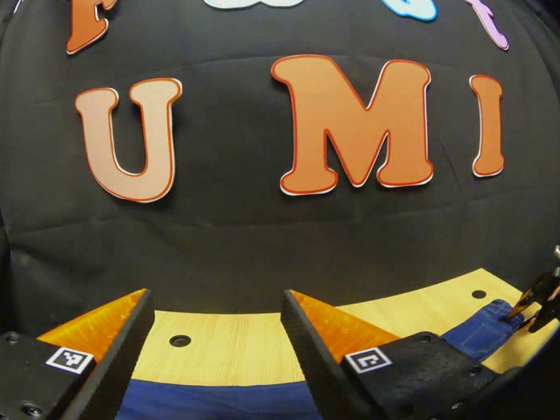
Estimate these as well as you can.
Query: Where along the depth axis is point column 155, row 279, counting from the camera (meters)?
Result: 0.604
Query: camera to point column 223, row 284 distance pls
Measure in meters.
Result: 0.636
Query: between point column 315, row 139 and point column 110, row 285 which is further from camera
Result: point column 110, row 285
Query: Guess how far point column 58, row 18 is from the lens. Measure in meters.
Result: 0.306
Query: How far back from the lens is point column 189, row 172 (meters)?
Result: 0.507
